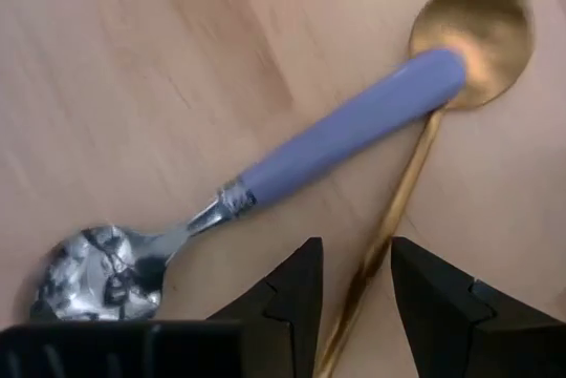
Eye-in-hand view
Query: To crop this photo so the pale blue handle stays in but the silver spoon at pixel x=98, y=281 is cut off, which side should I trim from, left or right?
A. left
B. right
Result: A
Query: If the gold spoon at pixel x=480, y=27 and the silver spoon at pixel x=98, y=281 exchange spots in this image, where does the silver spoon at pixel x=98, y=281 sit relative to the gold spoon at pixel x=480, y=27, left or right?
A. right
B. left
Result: A
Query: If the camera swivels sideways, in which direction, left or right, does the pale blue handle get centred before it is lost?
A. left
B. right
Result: B
